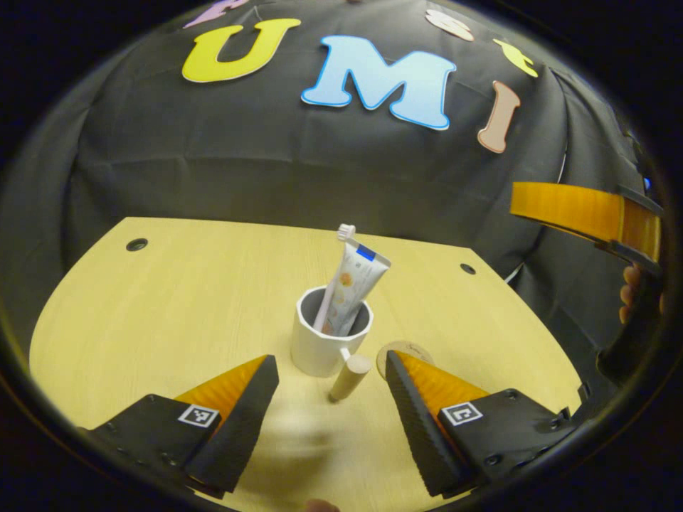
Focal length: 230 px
From where the picture was taken, the white cup seen at (x=327, y=340) is about 9 inches away.
Out of the table seen at (x=176, y=299) and point (x=439, y=131), the one further from the camera is point (x=439, y=131).
Of the toothpaste seen at (x=353, y=288) and point (x=324, y=105), the camera is closer to the toothpaste seen at (x=353, y=288).
